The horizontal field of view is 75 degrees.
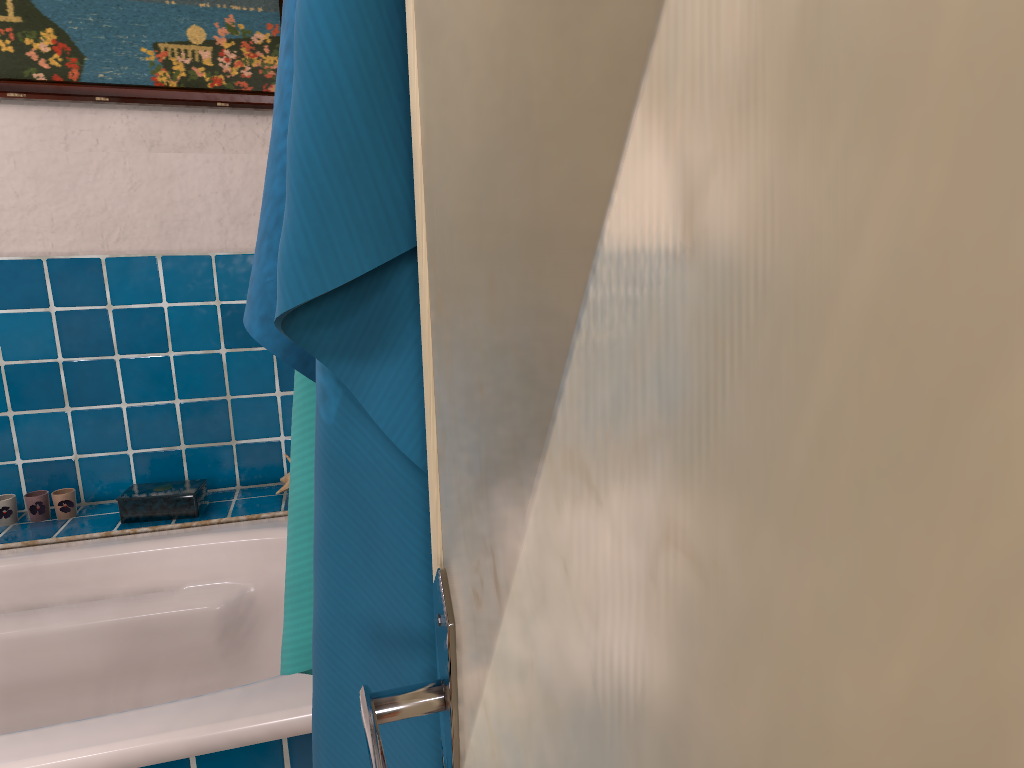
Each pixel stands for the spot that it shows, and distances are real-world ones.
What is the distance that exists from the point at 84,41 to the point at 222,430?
0.93m

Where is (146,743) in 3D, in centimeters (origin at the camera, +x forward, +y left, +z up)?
(86.9, 47.5, -46.7)

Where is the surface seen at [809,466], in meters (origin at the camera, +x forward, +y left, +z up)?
(0.090, -0.040, -0.011)

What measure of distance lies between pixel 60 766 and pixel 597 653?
0.99 metres

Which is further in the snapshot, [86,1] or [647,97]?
[86,1]

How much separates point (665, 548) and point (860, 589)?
0.05 m

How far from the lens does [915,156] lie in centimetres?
7.1

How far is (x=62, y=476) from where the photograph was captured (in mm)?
1633

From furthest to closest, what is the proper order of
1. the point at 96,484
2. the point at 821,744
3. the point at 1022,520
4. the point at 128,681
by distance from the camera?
the point at 96,484 > the point at 128,681 > the point at 821,744 > the point at 1022,520

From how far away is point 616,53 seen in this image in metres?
0.13

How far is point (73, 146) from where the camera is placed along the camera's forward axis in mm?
1515

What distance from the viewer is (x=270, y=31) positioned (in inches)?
61.75

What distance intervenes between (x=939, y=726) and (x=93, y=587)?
1701 mm

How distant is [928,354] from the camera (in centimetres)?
7.1

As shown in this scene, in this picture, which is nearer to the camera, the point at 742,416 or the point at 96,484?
the point at 742,416

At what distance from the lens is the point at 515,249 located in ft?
0.69

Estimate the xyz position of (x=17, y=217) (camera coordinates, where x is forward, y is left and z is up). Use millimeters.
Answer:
(1512, 1119, 377)

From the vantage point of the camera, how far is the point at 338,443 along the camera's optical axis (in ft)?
1.60

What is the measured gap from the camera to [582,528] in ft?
0.57

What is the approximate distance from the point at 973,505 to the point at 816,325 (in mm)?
28

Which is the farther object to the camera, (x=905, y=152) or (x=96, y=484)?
(x=96, y=484)

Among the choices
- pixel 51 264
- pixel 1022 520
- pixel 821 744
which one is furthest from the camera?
pixel 51 264

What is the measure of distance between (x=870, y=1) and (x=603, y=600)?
13.1 centimetres
